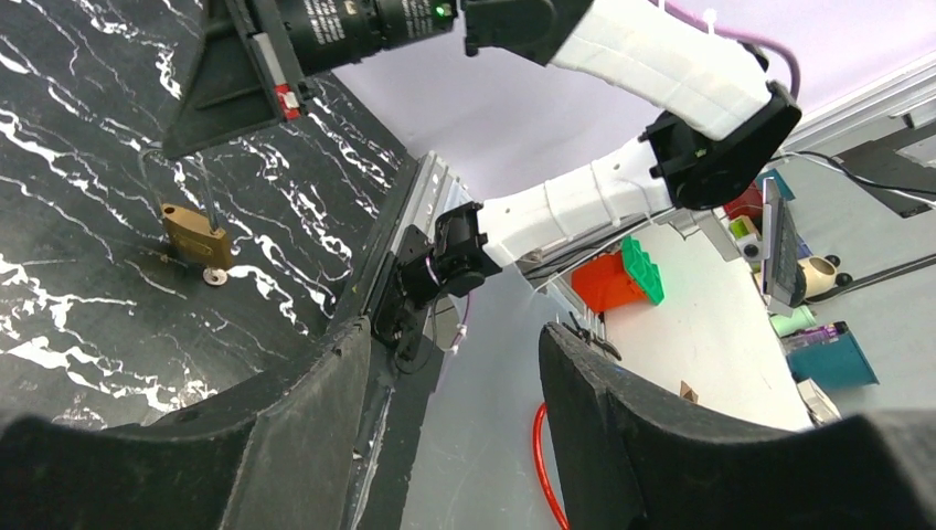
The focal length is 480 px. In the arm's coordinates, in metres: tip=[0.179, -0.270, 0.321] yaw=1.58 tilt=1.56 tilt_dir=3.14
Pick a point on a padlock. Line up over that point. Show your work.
Padlock: pixel (200, 240)
Going straight down, the gripper lands at: (100, 489)
Gap right in the picture: about -0.018 m (measured in the arm's xy plane; from this camera angle, the point appears right of the landing spot)
Gap up in the picture: about 0.177 m
Picture right, in the arm's axes = (cos(yaw), sin(yaw)) = (cos(1.58), sin(1.58)) = (-0.009, 1.000)
Picture up, in the arm's axes = (-sin(yaw), cos(yaw)) = (-1.000, -0.009)
Move = gap right * picture right + gap up * picture up = -0.018 * (-0.009, 1.000) + 0.177 * (-1.000, -0.009) = (-0.177, -0.020) m
Goal = tip + move = (0.179, -0.270) + (-0.177, -0.020) = (0.002, -0.290) m
Length of the move = sqrt((-0.177)^2 + (-0.020)^2) = 0.178 m
Lined up already (within 0.02 m)? 0.178 >= 0.02, so no
